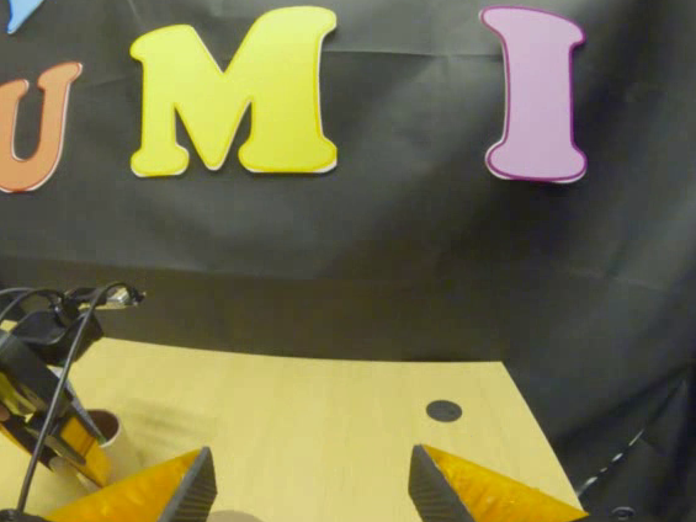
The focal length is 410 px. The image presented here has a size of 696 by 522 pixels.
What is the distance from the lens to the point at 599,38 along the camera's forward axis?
424 mm

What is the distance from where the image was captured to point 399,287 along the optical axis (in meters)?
0.604

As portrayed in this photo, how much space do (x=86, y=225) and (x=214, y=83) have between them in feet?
1.208

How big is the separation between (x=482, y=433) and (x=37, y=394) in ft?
1.689

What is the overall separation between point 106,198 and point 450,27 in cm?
65.6

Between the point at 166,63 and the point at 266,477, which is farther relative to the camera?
the point at 166,63

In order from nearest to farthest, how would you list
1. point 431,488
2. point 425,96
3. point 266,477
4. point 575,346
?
point 431,488 → point 266,477 → point 425,96 → point 575,346

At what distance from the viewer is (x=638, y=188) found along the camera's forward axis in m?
0.488

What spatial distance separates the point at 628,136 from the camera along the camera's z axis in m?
0.467

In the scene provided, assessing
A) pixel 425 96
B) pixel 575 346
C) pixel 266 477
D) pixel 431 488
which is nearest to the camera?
pixel 431 488

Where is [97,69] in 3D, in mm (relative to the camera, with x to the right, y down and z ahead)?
(-459, -423, 551)

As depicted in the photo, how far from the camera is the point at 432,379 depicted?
0.597 m

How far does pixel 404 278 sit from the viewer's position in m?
0.599

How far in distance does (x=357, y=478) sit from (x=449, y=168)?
0.475 m

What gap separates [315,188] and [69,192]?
0.471 m

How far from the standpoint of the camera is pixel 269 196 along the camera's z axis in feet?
1.927

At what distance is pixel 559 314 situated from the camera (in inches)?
22.88

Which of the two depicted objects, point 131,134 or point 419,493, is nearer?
point 419,493

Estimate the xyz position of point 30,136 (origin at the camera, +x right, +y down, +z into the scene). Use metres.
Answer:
(-0.646, -0.310, 0.580)

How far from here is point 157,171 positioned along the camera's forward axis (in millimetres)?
597

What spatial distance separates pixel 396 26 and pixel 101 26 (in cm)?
56.1

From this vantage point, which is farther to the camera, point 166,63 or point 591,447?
point 591,447

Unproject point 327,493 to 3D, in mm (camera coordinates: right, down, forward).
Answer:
(-18, 289, 365)
